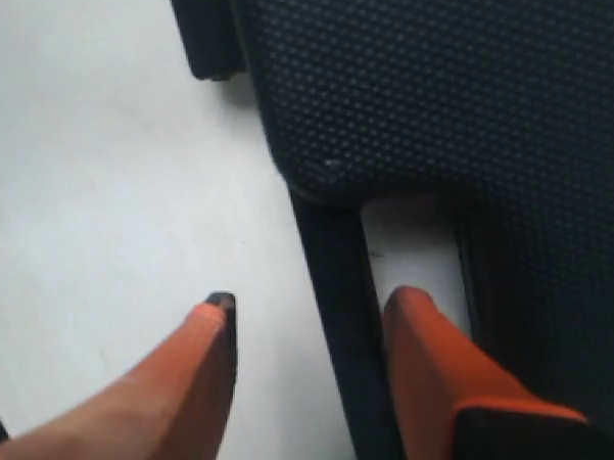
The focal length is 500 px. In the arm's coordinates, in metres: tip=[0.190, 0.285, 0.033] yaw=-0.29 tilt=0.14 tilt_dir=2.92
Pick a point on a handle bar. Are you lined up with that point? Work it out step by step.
Handle bar: pixel (329, 246)
Where the gripper would land: (317, 319)
Offset right in the image ≈ 0.003 m
Offset up in the image ≈ 0.020 m
Image right, in the arm's axes = (cos(yaw), sin(yaw)) = (cos(-0.29), sin(-0.29)) = (0.958, -0.286)
Image up, in the arm's axes = (-sin(yaw), cos(yaw)) = (0.286, 0.958)
Move = offset right * image right + offset up * image up = 0.003 * (0.958, -0.286) + 0.020 * (0.286, 0.958) = (0.009, 0.018) m
New position = tip + move = (0.190, 0.285) + (0.009, 0.018) = (0.199, 0.303) m
Length of the move = sqrt(0.009^2 + 0.018^2) = 0.02012 m
Lined up (within 0.02 m)? 0.02012 >= 0.02, so no
